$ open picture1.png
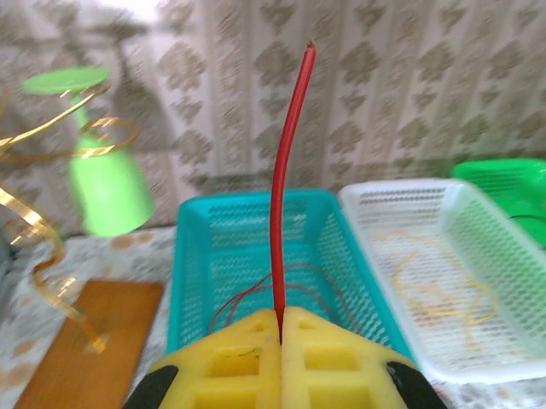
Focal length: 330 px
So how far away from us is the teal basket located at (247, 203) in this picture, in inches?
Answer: 22.1 inches
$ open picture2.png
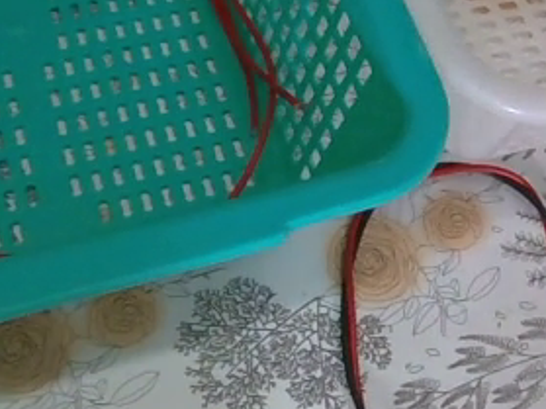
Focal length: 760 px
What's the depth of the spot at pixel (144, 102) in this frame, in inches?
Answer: 13.9 inches
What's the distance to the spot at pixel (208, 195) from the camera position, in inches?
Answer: 13.2 inches
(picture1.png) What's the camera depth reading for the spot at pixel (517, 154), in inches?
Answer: 29.5 inches
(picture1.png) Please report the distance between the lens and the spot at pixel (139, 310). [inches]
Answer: 19.0 inches
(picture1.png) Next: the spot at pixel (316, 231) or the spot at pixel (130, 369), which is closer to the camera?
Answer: the spot at pixel (130, 369)
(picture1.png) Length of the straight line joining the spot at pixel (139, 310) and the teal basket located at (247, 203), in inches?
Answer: 9.2 inches
